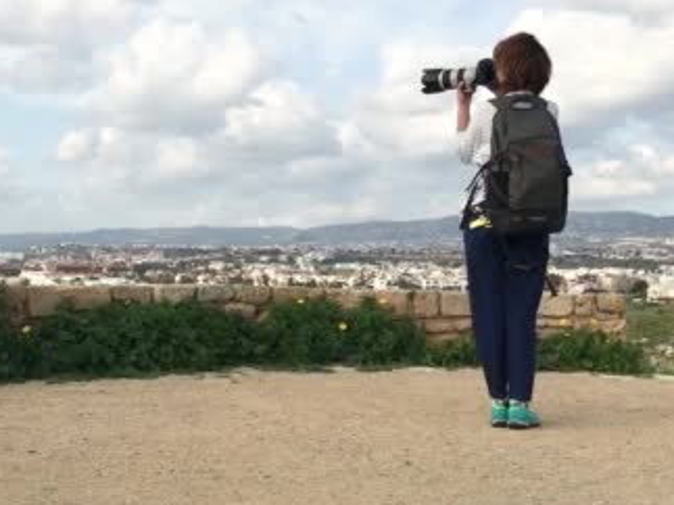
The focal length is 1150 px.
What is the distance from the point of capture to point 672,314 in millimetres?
17243

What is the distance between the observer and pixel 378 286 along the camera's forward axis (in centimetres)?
970

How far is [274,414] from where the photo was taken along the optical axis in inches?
244

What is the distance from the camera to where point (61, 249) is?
26573 mm

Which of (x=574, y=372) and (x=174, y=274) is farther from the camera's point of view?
(x=174, y=274)

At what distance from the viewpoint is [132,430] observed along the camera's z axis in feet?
18.5

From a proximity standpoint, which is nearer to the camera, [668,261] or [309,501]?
[309,501]

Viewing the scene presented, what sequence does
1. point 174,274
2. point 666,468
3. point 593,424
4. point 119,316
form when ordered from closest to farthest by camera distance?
point 666,468 < point 593,424 < point 119,316 < point 174,274

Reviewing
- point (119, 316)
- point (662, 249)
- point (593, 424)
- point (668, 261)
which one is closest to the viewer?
point (593, 424)

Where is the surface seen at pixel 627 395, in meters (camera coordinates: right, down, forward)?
(1.84, 0.91, 7.36)

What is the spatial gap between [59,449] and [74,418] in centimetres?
87

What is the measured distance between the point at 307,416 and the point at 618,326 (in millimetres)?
3988

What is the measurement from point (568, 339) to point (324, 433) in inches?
157

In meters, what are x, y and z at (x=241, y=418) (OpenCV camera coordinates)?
(-0.50, 0.87, 6.06)

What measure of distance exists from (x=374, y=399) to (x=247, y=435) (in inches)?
57.4

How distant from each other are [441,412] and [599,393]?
4.92ft

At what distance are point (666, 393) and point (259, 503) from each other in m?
4.16

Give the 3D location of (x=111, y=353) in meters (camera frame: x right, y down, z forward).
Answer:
(-1.53, 0.69, 7.85)

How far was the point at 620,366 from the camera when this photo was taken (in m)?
8.96

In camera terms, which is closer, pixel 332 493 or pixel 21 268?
pixel 332 493

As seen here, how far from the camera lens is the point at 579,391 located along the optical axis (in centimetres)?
751

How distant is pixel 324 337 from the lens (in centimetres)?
866

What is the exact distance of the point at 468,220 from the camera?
5661mm
